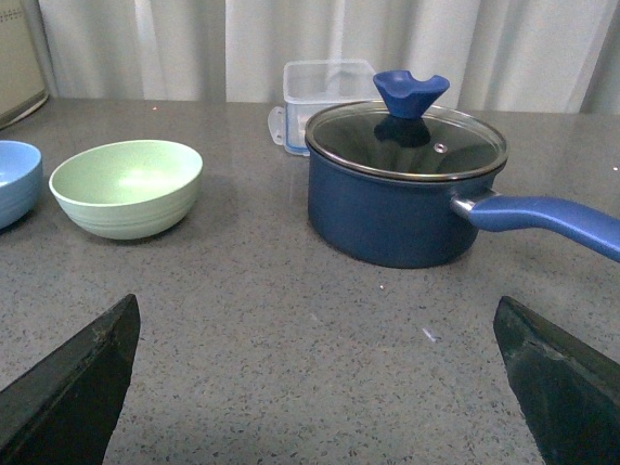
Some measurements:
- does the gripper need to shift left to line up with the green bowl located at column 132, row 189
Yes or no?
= Yes.
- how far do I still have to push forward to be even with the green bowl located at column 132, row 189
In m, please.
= 0.312
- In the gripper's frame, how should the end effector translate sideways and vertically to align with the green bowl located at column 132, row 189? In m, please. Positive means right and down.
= [-0.152, 0.130]
